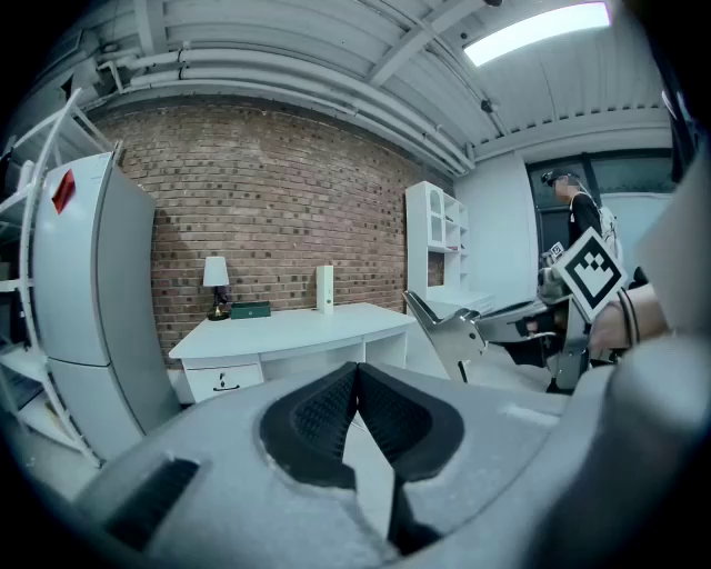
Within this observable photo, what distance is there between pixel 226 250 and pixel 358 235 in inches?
41.24

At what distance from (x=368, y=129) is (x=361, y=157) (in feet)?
1.426

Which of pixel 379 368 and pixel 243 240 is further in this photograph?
pixel 243 240

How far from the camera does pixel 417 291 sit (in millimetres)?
1604

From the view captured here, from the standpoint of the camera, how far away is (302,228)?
1.208 m

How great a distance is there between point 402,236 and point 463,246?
0.987 metres

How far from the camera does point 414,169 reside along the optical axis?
6.065ft

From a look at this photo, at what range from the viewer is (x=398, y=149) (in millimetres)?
1693

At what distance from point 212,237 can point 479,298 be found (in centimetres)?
228.4

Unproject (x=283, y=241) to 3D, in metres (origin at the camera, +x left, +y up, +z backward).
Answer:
(0.526, 0.296, -1.143)

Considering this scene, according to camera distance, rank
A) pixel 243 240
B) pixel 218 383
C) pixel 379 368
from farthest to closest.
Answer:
pixel 243 240
pixel 218 383
pixel 379 368

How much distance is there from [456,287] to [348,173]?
5.789ft

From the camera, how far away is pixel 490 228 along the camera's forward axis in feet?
6.177

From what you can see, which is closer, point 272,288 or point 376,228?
point 272,288

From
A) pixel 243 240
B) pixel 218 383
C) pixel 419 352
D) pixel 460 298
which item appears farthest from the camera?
pixel 419 352

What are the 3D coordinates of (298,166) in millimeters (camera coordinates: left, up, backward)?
(464, 931, -1144)

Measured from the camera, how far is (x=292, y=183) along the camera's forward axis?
1138 millimetres

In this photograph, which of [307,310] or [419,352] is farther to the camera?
[419,352]

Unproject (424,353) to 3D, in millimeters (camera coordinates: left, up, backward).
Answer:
(-687, -719, -1539)

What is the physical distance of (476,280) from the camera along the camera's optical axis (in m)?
2.090

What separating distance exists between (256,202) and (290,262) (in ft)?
1.649

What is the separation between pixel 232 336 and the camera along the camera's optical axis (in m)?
0.647

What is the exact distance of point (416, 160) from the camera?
1862 millimetres
